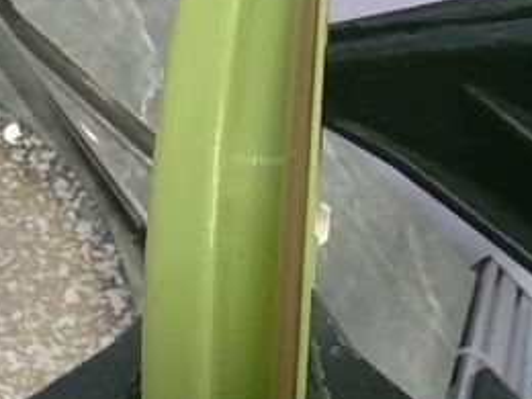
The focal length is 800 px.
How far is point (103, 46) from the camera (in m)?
0.587
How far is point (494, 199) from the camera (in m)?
0.181
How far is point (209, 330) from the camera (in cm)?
8.4
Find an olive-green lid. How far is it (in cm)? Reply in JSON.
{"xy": [217, 219], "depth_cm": 8.5}
